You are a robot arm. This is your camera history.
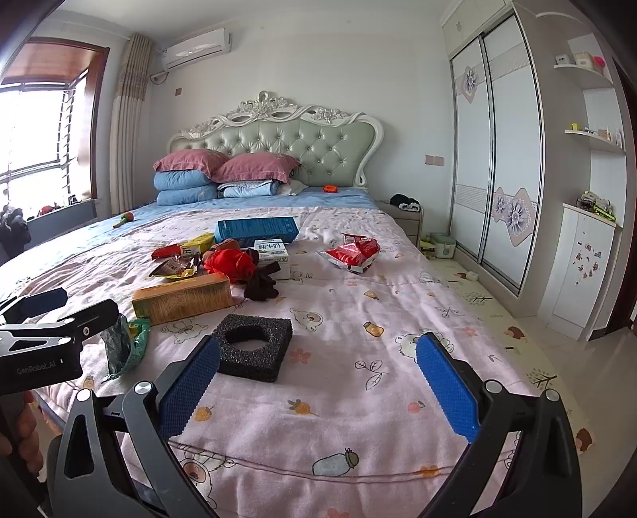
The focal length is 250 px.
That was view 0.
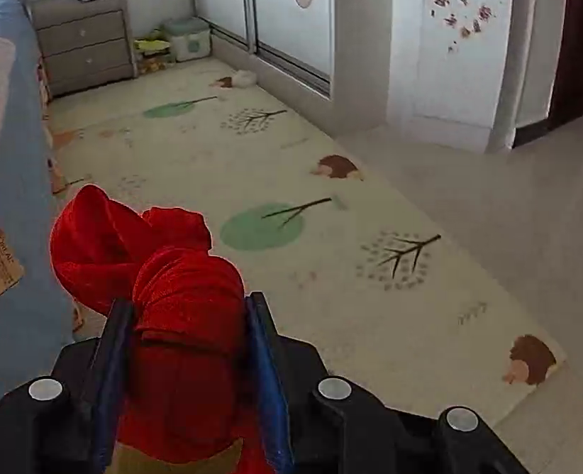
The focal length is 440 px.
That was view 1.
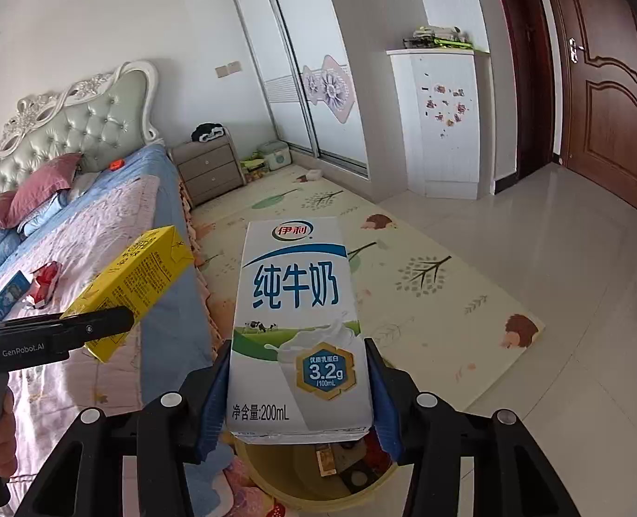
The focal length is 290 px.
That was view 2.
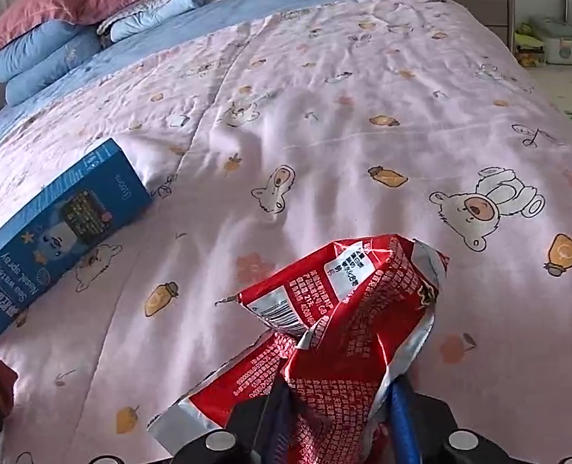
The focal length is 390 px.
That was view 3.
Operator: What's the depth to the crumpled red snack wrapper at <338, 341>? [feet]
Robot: 0.3
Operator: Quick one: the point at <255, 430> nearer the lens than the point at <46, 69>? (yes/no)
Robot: Yes.
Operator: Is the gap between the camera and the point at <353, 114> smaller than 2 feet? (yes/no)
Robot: Yes.
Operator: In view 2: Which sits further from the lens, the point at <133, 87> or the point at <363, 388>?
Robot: point at <133, 87>
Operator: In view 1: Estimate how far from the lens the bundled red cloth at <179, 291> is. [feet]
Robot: 0.4
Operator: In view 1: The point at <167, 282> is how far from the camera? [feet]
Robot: 0.4
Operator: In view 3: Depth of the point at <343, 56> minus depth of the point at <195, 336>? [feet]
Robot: 0.6
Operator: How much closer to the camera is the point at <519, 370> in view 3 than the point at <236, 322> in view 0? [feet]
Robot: 0.3
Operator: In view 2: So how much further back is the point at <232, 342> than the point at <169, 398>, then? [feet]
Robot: 0.1
